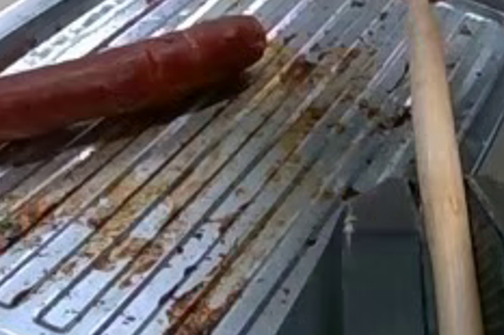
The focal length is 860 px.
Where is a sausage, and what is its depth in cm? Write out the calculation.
Position in the image: (152, 74)
Endpoints: (93, 54), (109, 115)
Apparent span = √((109 - 93)² + (115 - 54)²) = 63 px
Physical span ≈ 1.6 cm
Distance = focal length × physical span / apparent span = 860 × 1.6 / 63 = 21.8 cm
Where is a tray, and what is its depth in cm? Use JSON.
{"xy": [100, 279], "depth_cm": 17.8}
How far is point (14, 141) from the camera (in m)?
0.207
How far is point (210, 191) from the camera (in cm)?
20.6
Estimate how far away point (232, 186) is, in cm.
20.9
